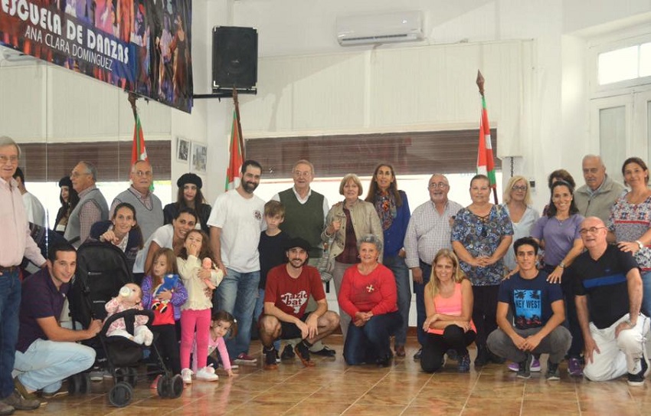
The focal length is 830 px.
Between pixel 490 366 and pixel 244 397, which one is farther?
pixel 490 366

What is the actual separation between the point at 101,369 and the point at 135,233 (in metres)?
0.89

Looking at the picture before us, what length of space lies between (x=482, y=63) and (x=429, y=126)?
77 centimetres

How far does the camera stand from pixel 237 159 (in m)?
7.86

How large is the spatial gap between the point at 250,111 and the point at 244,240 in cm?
281

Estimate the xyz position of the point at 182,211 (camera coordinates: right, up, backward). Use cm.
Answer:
(-94, -3, -549)

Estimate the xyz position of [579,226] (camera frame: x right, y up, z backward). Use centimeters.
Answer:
(171, -12, -558)

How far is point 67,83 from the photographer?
576 centimetres

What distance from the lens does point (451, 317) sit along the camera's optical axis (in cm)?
567

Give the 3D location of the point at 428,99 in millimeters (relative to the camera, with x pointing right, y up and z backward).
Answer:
(976, 1030, -7863)

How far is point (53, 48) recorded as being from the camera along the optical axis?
5371 millimetres

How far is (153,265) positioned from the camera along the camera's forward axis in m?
5.14

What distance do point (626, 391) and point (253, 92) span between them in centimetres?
458

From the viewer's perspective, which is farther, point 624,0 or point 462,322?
point 624,0

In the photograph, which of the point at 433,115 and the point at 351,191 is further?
the point at 433,115

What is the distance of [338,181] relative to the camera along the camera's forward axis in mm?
8297

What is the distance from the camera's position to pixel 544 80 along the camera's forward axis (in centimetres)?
757

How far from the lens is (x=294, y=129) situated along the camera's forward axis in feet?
27.1

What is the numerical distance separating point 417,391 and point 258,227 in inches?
68.2

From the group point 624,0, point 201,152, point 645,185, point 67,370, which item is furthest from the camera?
point 201,152

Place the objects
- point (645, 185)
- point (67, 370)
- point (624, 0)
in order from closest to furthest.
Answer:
point (67, 370) → point (645, 185) → point (624, 0)

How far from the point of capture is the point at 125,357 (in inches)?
181

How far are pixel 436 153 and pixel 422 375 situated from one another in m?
3.06
